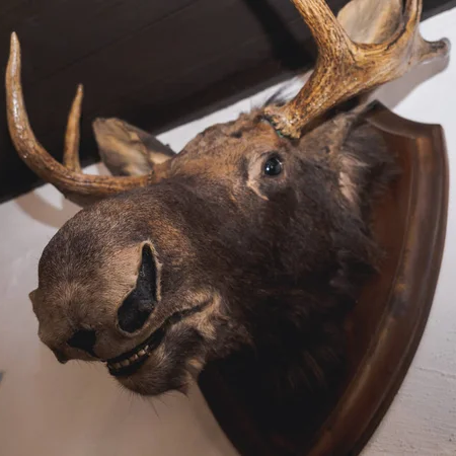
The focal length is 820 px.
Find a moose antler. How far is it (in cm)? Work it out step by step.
Position in the image: (40, 154)
Edge pixels: (5, 81), (100, 199)
Apparent span = sqrt((100 - 5)**2 + (199 - 81)**2) = 151 px
True span ~ 25.0 cm
Distance from the camera = focal length * true span / apparent span = 820 * 25.0 / 151 = 135.8 cm
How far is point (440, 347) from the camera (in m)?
1.237
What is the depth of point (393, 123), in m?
1.344
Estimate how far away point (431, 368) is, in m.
1.235
